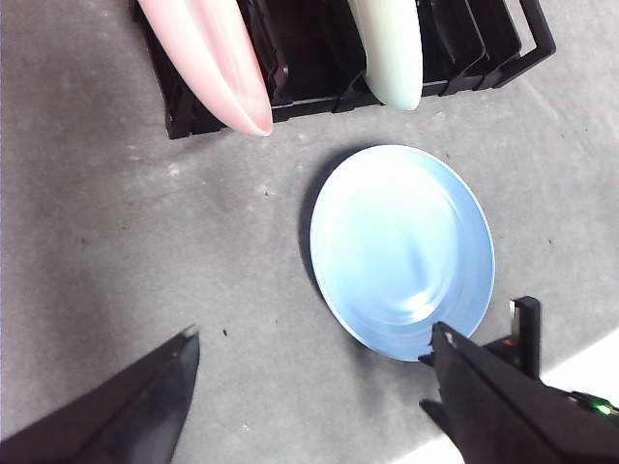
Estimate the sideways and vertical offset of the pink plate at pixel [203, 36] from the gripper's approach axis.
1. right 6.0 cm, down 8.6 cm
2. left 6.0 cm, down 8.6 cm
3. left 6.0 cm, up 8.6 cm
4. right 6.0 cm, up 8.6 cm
3
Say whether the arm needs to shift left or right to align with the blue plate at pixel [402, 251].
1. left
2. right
2
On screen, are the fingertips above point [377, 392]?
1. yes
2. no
1
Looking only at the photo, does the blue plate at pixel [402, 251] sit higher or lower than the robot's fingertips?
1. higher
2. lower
1
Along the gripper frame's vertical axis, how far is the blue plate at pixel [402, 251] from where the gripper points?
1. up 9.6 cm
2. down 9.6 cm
2
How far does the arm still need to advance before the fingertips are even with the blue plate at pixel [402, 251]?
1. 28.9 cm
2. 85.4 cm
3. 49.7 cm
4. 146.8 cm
1
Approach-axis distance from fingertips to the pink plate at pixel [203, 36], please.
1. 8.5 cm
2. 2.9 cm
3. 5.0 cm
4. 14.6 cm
4
